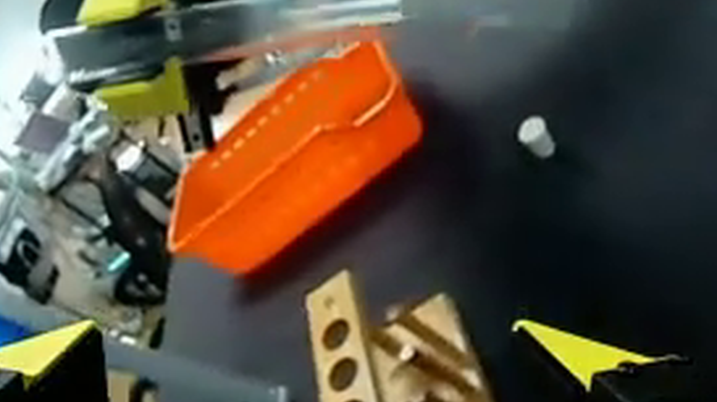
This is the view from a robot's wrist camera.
camera depth of the stopper:
15 inches
longest extent of the orange tray:
12 inches
camera depth of the orange tray:
20 inches
